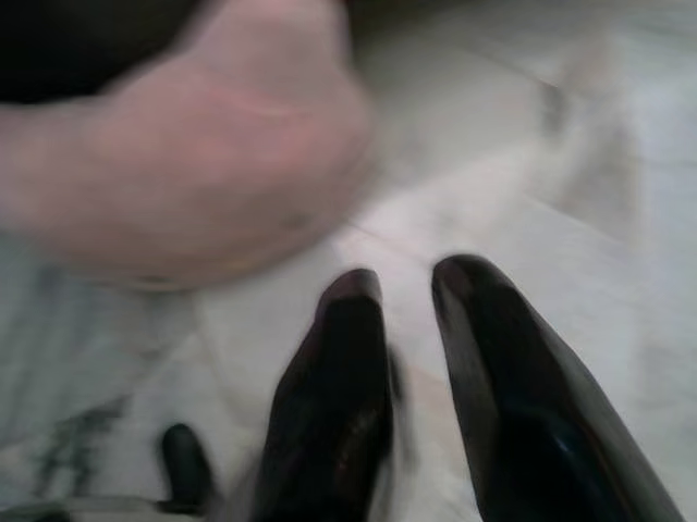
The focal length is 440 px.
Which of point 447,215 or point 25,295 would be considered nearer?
point 447,215

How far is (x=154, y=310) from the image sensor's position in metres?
0.741

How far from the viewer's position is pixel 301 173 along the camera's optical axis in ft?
1.422

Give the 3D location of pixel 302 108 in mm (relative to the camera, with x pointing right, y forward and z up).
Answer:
(-41, 389, 129)

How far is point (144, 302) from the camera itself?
0.748 meters

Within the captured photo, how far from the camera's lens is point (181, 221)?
1.365 ft

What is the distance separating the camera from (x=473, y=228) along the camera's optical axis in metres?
0.643

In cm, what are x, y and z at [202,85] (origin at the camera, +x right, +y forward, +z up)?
(-11.9, 35.7, 13.7)

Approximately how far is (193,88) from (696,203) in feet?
2.170

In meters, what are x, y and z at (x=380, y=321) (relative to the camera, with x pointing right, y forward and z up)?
(0.005, 0.075, -0.011)

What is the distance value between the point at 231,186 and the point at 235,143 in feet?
0.139

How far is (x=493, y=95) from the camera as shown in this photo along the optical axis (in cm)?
73.5

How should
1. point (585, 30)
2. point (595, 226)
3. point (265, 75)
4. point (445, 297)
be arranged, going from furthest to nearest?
point (585, 30) > point (595, 226) > point (265, 75) > point (445, 297)

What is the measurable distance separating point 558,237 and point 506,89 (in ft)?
0.915

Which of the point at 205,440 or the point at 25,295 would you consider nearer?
the point at 205,440

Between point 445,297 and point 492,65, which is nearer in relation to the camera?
point 445,297

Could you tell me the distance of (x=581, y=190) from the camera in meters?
0.633

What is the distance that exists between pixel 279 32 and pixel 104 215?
0.223 m

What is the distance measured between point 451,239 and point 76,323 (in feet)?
2.156

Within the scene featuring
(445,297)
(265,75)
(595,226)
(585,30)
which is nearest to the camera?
(445,297)

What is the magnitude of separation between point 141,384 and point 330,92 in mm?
580

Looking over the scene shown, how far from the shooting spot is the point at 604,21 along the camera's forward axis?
0.740 metres

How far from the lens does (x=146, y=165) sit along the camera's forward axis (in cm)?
37.5
